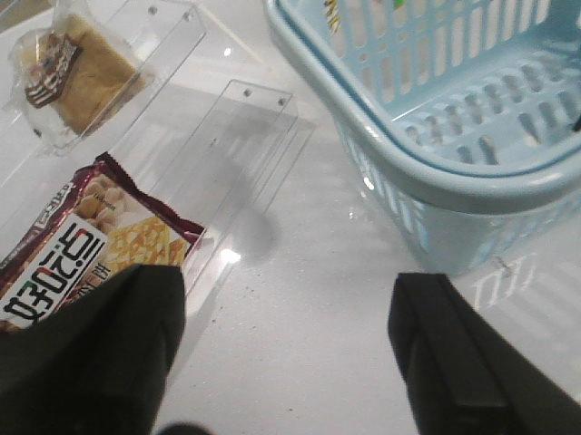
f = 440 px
How far does the camera sit from pixel (260, 335)? Reply in plain English.
Answer:
Looks like 365 mm.
What's the distance to pixel (338, 264) from the camera position? Reply in plain English.
Answer:
Somewhere near 383 mm.
Depth estimate for pixel (379, 259), please. Reply in plain English.
Answer:
Maybe 377 mm.
Distance between pixel (354, 249) and pixel (260, 335) please
Reply in plain English.
Answer:
My estimate is 107 mm.
